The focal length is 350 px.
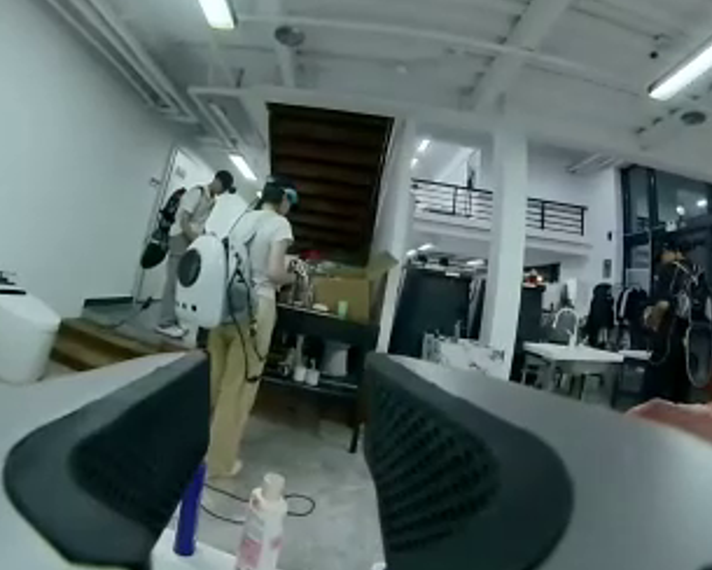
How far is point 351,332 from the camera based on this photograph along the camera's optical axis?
2.425m

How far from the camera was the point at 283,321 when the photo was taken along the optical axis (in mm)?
2407

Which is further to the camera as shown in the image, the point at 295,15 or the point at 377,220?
the point at 377,220

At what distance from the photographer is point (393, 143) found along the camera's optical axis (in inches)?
144.35

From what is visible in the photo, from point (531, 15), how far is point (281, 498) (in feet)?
8.585

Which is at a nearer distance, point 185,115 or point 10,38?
point 10,38

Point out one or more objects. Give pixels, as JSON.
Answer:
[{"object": "blue bottle", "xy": [185, 515]}, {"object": "clear bottle", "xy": [262, 529]}]

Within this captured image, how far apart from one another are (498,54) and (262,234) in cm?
222.1

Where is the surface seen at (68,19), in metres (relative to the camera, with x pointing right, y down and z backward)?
(-1.988, -1.746, -1.451)

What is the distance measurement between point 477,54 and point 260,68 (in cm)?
197.7

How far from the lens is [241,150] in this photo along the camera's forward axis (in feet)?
14.319

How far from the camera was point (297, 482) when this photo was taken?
6.180ft

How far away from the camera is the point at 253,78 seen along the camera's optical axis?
296.3 cm

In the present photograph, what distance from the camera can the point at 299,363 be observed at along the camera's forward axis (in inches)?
102.99

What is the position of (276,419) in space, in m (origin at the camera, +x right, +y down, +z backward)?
(-0.560, 1.025, -2.652)

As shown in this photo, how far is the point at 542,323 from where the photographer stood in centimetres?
331.8

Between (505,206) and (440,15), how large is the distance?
1.654m

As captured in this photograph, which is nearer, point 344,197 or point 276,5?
point 276,5
